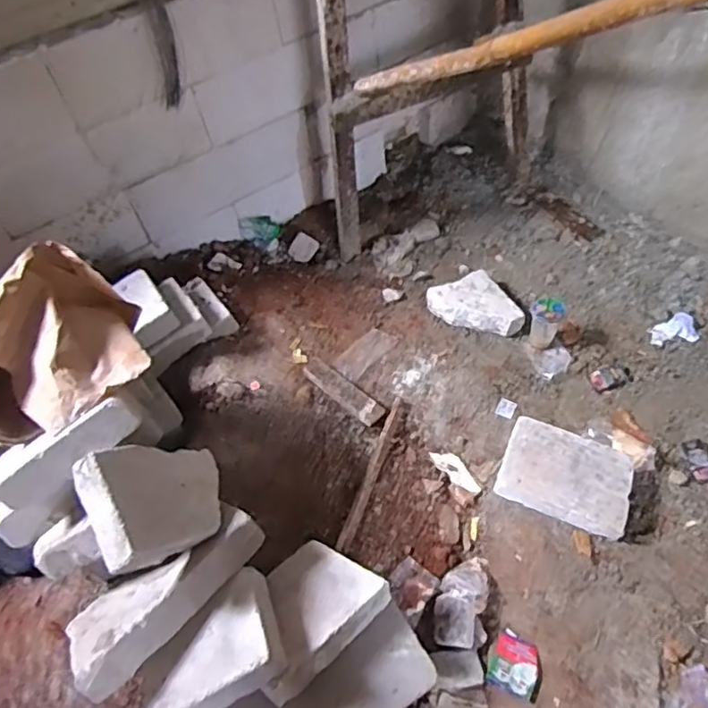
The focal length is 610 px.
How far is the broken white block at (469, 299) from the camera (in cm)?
180.9
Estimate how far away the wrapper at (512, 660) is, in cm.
129.1
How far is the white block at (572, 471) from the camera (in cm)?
147.2
